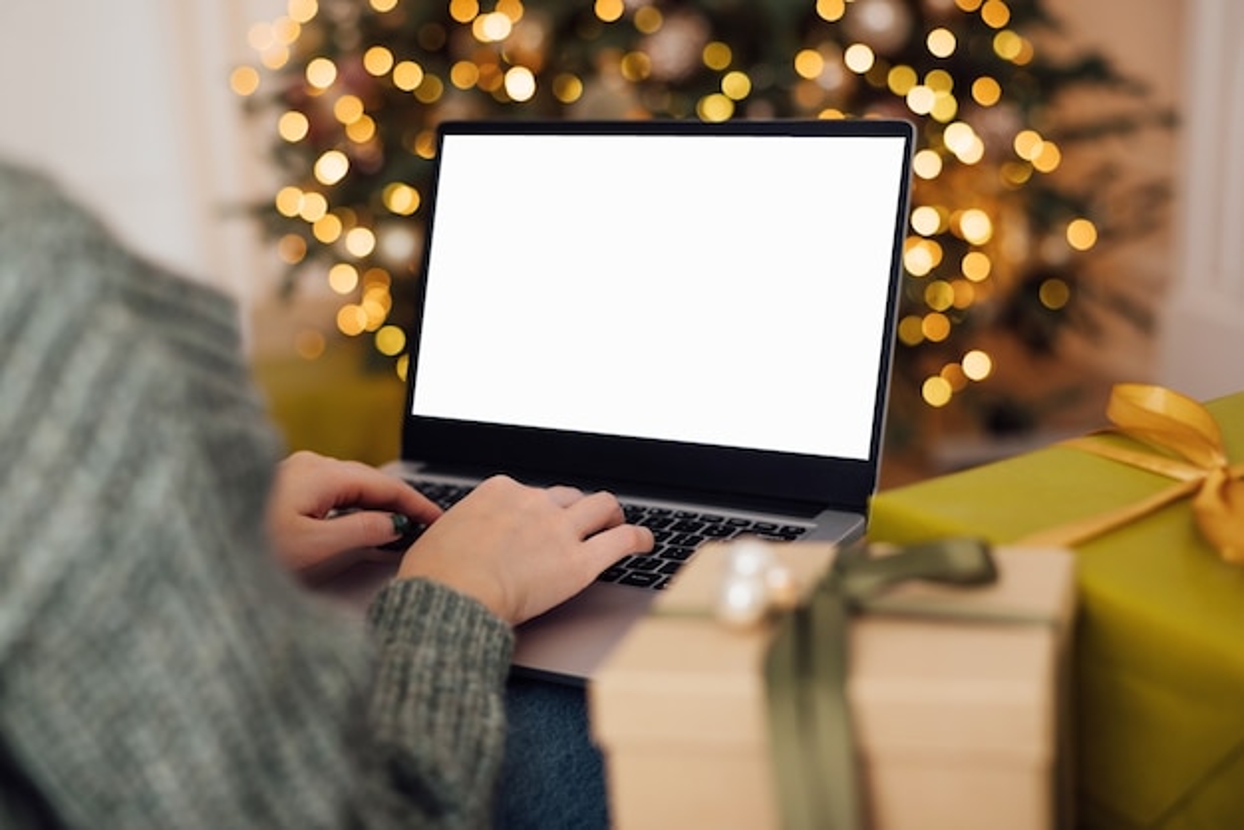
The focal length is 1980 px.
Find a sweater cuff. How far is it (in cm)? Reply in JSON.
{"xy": [442, 624], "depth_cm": 97.7}
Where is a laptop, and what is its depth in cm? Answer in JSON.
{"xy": [668, 326], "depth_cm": 133.4}
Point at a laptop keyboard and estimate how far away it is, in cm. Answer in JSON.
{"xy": [666, 535], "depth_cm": 125.4}
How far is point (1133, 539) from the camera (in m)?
1.005
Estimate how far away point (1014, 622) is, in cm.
86.8
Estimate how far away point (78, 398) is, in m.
0.777
